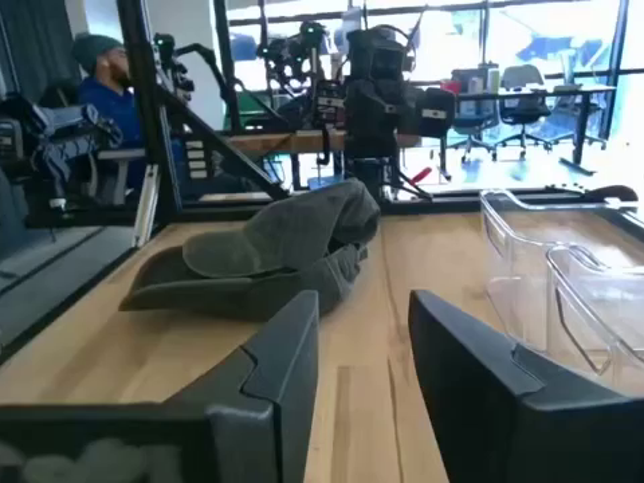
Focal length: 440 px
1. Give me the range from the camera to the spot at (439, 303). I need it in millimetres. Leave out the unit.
97
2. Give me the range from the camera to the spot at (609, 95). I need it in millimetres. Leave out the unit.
3689
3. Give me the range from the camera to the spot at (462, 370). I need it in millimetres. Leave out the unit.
76
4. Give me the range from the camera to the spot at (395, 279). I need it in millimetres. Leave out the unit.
530
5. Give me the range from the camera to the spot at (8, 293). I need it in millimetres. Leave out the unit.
2674
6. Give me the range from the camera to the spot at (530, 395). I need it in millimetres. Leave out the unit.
59
